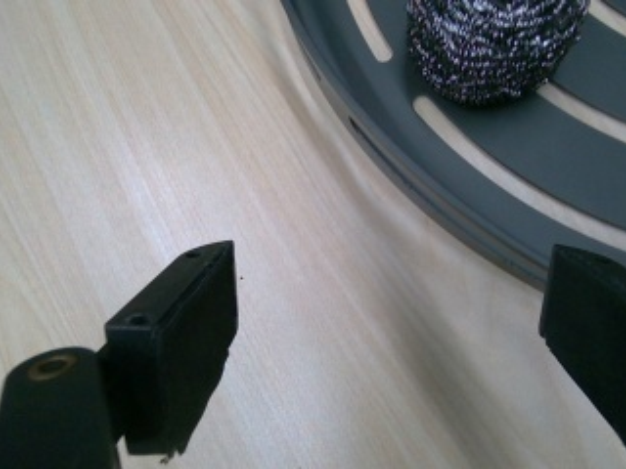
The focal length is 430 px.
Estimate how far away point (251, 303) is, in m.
0.174
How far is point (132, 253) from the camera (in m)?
0.183
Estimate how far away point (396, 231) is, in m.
0.171
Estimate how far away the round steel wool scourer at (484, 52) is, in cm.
15.3
